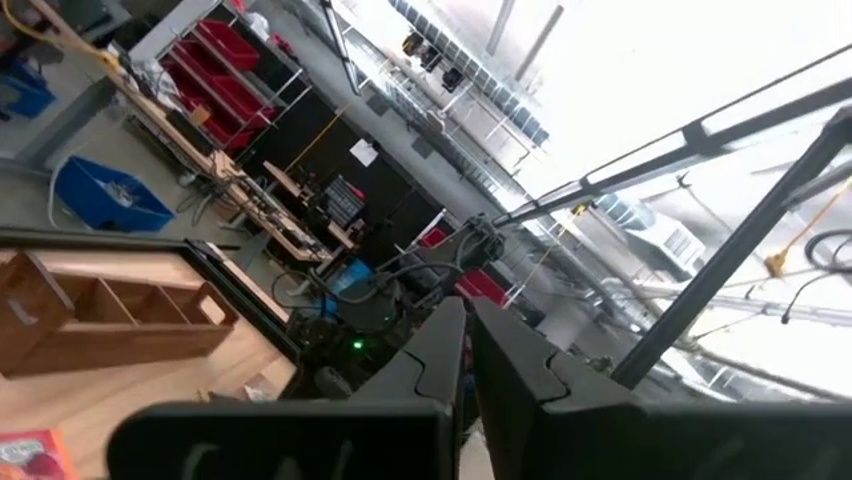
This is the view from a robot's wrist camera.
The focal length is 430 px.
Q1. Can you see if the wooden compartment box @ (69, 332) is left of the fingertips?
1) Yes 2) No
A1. 1

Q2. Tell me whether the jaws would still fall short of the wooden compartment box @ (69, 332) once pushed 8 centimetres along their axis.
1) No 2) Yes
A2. 2

